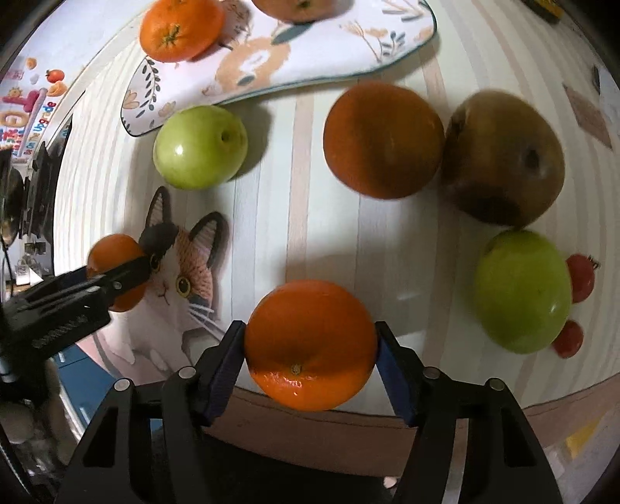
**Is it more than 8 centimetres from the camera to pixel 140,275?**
Yep

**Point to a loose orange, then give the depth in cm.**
383,139, 7.7 centimetres

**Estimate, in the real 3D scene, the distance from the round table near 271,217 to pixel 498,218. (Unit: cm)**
Approx. 12.3 centimetres

